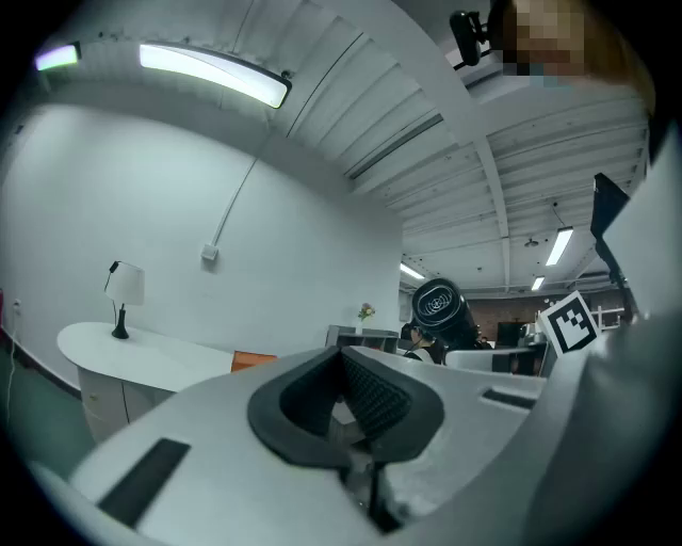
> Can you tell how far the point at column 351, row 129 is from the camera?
Around 1.084 m.
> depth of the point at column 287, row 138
Depth: 1.197 m.
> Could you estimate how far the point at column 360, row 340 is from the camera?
About 1.349 m.
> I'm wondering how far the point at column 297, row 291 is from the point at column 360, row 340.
Around 0.700 m, point to point.
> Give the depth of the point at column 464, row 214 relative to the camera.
Estimated at 1.753 m.
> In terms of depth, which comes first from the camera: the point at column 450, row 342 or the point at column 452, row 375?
The point at column 452, row 375 is closest.
